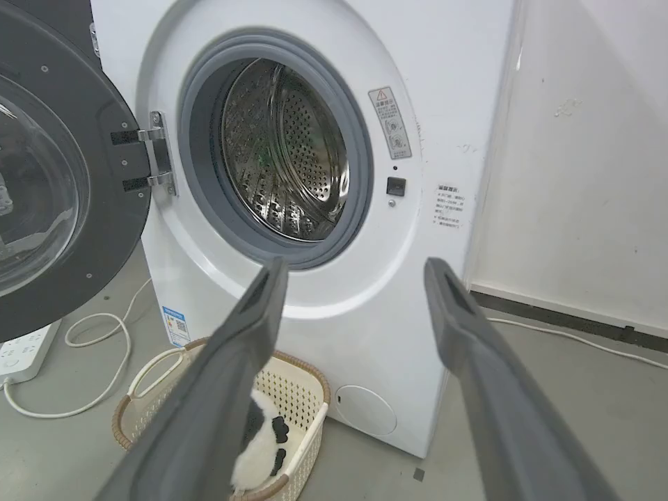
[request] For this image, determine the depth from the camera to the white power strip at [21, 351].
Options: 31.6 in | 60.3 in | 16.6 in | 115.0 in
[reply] 31.6 in
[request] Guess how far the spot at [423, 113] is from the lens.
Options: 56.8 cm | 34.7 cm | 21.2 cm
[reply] 34.7 cm
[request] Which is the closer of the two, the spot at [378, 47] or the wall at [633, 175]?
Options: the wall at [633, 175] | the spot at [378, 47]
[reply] the spot at [378, 47]
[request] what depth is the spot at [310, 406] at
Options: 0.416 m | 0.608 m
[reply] 0.608 m
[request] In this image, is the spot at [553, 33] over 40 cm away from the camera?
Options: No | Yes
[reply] Yes
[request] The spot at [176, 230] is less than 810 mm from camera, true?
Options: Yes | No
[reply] Yes
